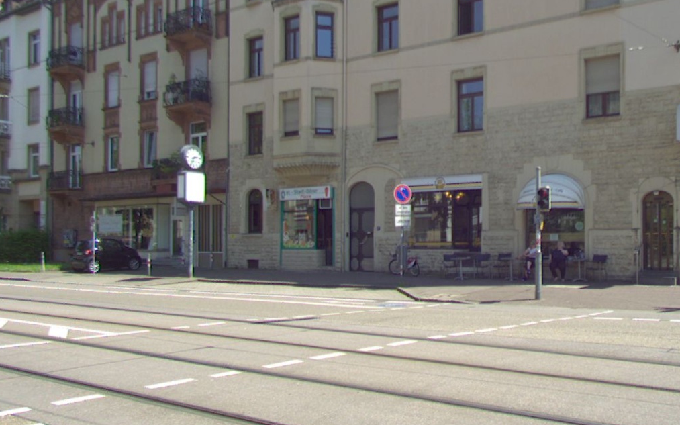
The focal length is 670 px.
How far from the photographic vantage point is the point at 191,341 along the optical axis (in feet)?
35.0

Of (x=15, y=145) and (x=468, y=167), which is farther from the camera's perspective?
(x=15, y=145)

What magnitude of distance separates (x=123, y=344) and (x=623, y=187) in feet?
51.1

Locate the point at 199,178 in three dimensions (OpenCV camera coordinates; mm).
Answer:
(-5458, -1296, 27687)

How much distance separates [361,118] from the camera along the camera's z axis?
89.6ft

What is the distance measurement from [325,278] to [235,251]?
22.3 ft

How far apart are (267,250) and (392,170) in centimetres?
758

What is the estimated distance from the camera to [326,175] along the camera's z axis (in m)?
28.1

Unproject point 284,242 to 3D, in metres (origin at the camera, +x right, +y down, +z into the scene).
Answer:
(-2.37, 1.25, 29.95)

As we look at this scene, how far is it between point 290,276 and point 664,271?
15.4m

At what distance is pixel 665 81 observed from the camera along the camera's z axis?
63.0ft

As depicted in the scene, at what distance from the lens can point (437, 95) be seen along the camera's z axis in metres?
24.8

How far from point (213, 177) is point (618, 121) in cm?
1988

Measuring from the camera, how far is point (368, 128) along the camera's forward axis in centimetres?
2707

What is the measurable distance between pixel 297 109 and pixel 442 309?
1411 centimetres

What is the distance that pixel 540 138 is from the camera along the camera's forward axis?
21.9 metres

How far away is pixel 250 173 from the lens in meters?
31.6

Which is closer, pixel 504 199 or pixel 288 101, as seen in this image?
pixel 504 199

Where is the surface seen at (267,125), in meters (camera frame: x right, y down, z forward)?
(-3.18, -3.78, 30.97)

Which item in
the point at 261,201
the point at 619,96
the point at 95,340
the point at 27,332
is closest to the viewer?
the point at 95,340

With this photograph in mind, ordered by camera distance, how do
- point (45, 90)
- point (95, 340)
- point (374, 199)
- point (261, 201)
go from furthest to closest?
point (45, 90) → point (261, 201) → point (374, 199) → point (95, 340)

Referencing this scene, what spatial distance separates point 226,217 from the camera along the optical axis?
3259 centimetres

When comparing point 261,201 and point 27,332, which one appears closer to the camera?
point 27,332
